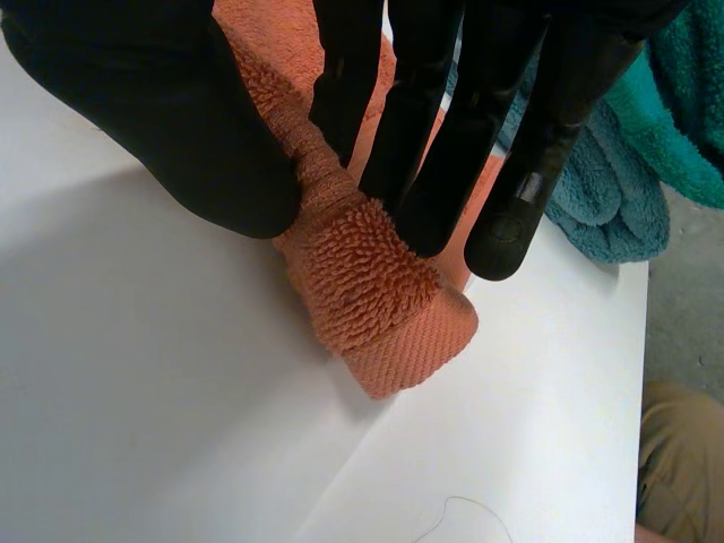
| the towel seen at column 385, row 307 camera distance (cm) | 11.9 |
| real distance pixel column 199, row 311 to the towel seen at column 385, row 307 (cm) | 5.4 |
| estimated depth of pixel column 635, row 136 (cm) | 22.7 |
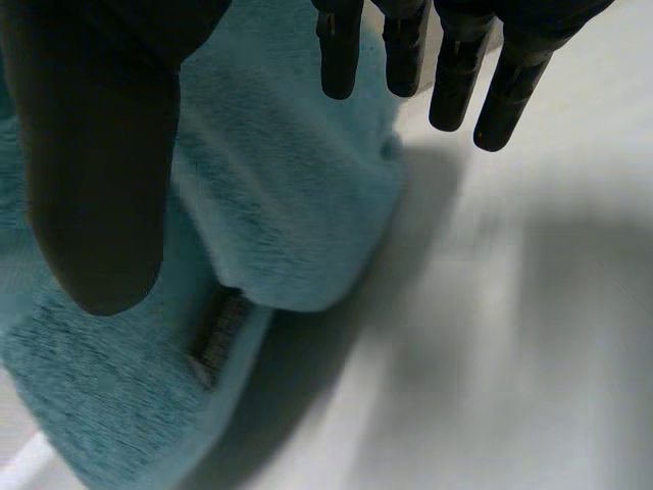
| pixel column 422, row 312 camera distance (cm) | 19.7 |
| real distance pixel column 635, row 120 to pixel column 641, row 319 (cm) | 14.1 |
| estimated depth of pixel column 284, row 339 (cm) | 26.2 |
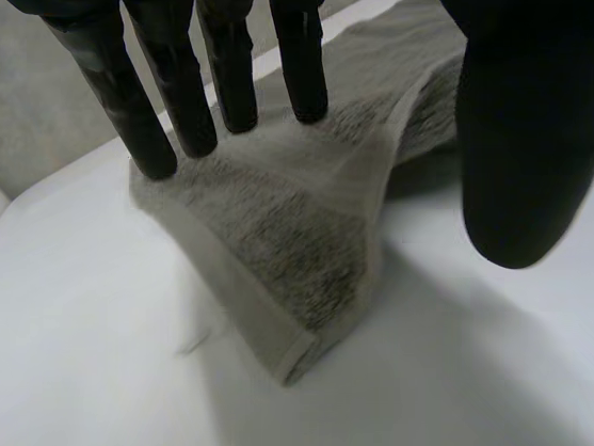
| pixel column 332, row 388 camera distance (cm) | 13.0 |
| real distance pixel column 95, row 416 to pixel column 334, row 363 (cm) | 10.2 |
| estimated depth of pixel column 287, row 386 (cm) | 13.8 |
